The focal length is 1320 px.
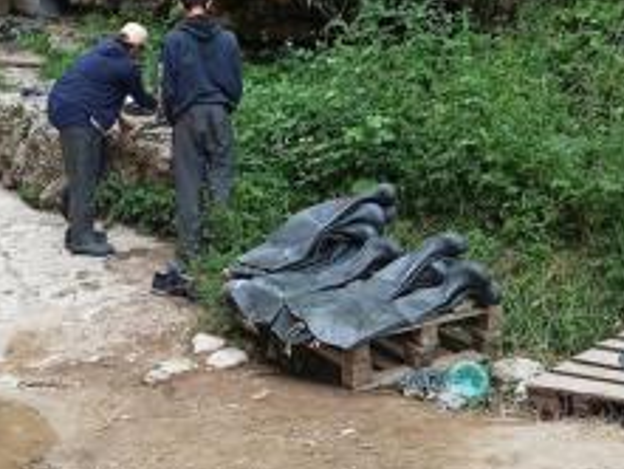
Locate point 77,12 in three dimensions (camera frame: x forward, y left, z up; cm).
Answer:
(1263, 227, 216)

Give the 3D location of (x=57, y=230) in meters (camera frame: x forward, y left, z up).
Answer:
(8.82, 1.72, 0.03)

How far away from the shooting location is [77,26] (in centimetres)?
1235

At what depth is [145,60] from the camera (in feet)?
33.8

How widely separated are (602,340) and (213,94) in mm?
2636

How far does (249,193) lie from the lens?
7.89 metres

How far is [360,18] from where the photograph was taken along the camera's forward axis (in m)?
9.05

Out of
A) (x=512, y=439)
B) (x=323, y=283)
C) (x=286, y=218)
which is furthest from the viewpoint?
(x=286, y=218)

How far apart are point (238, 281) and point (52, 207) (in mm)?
3075

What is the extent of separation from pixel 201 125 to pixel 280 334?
1.89 metres

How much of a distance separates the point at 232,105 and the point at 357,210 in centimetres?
134

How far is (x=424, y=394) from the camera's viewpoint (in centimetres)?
612

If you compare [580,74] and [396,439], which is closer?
[396,439]

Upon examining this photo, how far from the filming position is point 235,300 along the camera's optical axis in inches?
257

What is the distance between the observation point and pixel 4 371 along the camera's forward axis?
6.72m

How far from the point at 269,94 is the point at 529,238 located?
2396mm

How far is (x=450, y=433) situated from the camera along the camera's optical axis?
566cm

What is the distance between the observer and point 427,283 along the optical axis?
646 centimetres

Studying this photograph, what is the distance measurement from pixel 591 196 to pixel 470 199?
2.45 ft

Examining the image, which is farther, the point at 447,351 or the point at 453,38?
the point at 453,38

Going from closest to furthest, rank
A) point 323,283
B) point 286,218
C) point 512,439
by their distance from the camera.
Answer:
1. point 512,439
2. point 323,283
3. point 286,218

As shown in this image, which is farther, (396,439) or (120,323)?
(120,323)

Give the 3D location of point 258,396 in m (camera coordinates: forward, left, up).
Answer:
(6.22, 0.25, -0.76)
